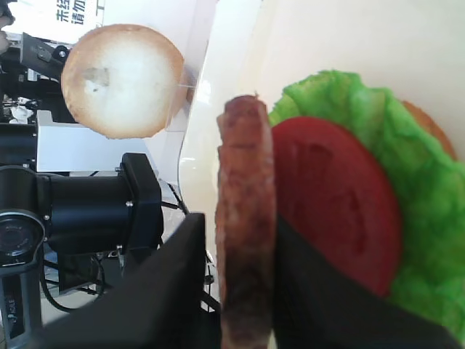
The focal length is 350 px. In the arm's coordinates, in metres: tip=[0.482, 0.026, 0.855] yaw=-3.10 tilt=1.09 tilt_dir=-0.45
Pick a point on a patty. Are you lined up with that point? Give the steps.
Patty: pixel (246, 241)
Spot straight below the gripper: (309, 229)
Error right in the picture ≈ 0.022 m, ignoring height (the point only appears left of the landing spot because of the viewpoint)
Error up in the picture ≈ 0.002 m
Picture right, in the arm's axes = (cos(yaw), sin(yaw)) = (cos(-3.10), sin(-3.10)) = (-0.999, -0.042)
Picture up, in the arm's axes = (-sin(yaw), cos(yaw)) = (0.042, -0.999)
Move = error right × picture right + error up × picture up = 0.022 × (-0.999, -0.042) + 0.002 × (0.042, -0.999) = (-0.022, -0.003) m
Target = tip + move = (0.482, 0.026) + (-0.022, -0.003) = (0.460, 0.023) m
Length of the move = √((-0.022)² + (-0.003)²) = 0.022 m
Lined up (within 0.02 m)? 0.022 ≥ 0.02, so no
